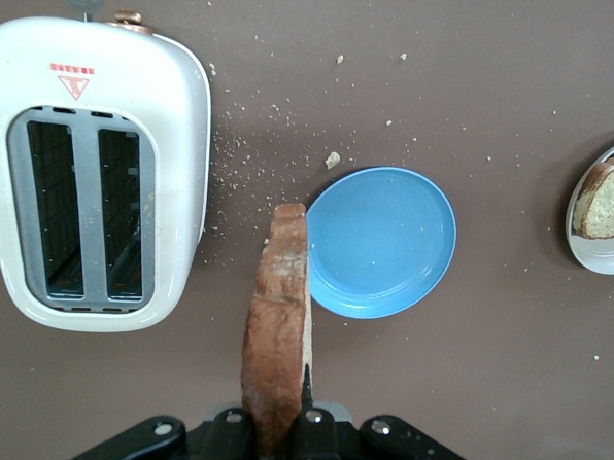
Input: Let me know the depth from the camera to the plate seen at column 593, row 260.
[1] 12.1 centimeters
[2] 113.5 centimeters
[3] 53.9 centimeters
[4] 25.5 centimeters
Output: 3
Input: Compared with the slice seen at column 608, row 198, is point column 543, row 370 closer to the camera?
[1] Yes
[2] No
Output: 2
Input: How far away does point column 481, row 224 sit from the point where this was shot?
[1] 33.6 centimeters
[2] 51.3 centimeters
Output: 2
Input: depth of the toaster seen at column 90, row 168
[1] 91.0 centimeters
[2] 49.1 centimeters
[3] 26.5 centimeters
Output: 3
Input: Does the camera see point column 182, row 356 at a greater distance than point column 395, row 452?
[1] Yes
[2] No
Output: 1
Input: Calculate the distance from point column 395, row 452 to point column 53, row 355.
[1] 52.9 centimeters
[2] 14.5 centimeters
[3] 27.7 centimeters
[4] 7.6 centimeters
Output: 1
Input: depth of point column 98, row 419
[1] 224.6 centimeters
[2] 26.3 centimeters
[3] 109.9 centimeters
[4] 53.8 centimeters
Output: 4
